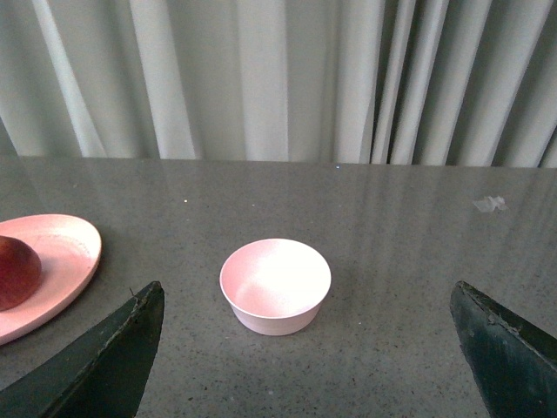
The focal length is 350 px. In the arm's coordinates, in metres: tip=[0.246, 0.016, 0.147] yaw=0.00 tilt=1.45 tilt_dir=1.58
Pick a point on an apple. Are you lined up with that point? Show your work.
Apple: at (20, 261)
Spot straight below the gripper: below the picture
Error right in the picture ≈ -0.298 m
Error up in the picture ≈ 0.198 m
Picture right, in the arm's axes = (cos(yaw), sin(yaw)) = (cos(0.00), sin(0.00)) = (1.000, 0.000)
Picture up, in the arm's axes = (-sin(yaw), cos(yaw)) = (0.000, 1.000)
Move = error right · picture right + error up · picture up = -0.298 · (1.000, 0.000) + 0.198 · (0.000, 1.000) = (-0.298, 0.198) m
New position = tip + move = (0.246, 0.016) + (-0.298, 0.198) = (-0.052, 0.214) m
Length of the move = √((-0.298)² + 0.198²) = 0.358 m
Lined up (within 0.02 m)? 0.358 ≥ 0.02, so no
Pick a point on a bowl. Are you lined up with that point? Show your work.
Bowl: at (275, 279)
Spot straight below the gripper: below the picture
Error right in the picture ≈ -0.024 m
Error up in the picture ≈ 0.204 m
Picture right, in the arm's axes = (cos(yaw), sin(yaw)) = (cos(0.00), sin(0.00)) = (1.000, 0.000)
Picture up, in the arm's axes = (-sin(yaw), cos(yaw)) = (0.000, 1.000)
Move = error right · picture right + error up · picture up = -0.024 · (1.000, 0.000) + 0.204 · (0.000, 1.000) = (-0.024, 0.204) m
New position = tip + move = (0.246, 0.016) + (-0.024, 0.204) = (0.222, 0.220) m
Length of the move = √((-0.024)² + 0.204²) = 0.205 m
Lined up (within 0.02 m)? 0.205 ≥ 0.02, so no
